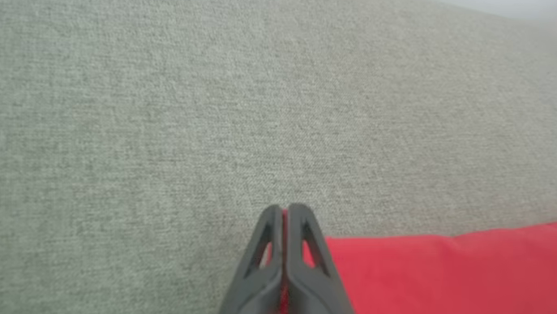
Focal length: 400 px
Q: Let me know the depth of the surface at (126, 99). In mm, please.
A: ~149 millimeters
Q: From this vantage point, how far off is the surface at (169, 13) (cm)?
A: ~19.1 centimeters
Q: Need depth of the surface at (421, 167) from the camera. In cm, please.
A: ~19.4 centimeters
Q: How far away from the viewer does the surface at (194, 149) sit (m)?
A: ~0.147 meters
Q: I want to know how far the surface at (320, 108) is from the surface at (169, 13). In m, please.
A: ~0.083 meters
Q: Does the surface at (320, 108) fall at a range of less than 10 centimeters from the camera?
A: nope
